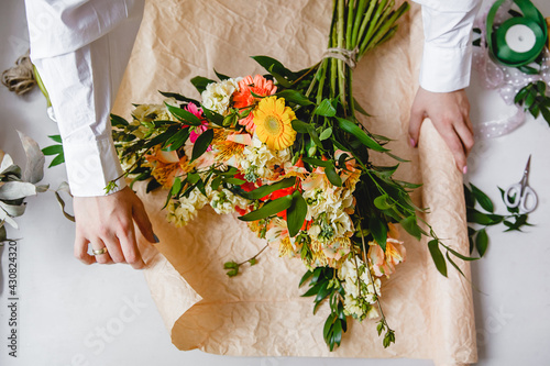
Compare the depth of the green foliage sprig at x=487, y=218 and the white flower at x=359, y=289; which is closer to the camera?
[1] the green foliage sprig
[2] the white flower

[2] the white flower

Depth estimate for the shirt cuff at x=92, y=167, please.
[1] 448 millimeters
[2] 811 millimeters

[2] 811 millimeters

Estimate depth: the scissors.
[1] 1018 millimeters
[2] 603 millimeters

[1] 1018 millimeters

Give me the range from the camera to the spot at x=162, y=239.
[1] 1669 millimeters
[2] 921 millimeters

[2] 921 millimeters

What distance is the spot at x=356, y=23 from the camera at?
[1] 2042 millimeters
[2] 4325 millimeters
[3] 9161 millimeters
[4] 964 millimeters

[4] 964 millimeters

How far apart are the green foliage sprig at x=487, y=218 and the scissors at x=521, y=193 in real space, point to point?
[1] 71 millimeters
[2] 38 millimeters
[3] 131 millimeters

[1] 71 millimeters

Distance between the spot at x=162, y=239 and the white flower at x=359, y=289 please
[1] 856 millimeters
[2] 289 millimeters
[3] 497 millimeters

[2] 289 millimeters

So how far away from us is the spot at x=513, y=220 in this picture?
[1] 1012 millimeters
[2] 2069 millimeters

[1] 1012 millimeters

